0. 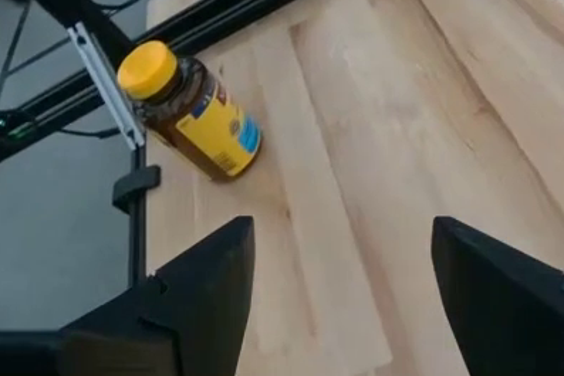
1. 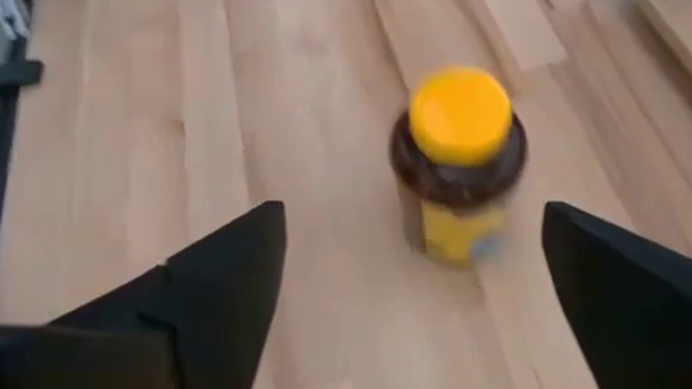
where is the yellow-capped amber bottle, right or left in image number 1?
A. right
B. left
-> A.
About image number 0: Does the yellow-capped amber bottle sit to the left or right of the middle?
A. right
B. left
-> B.
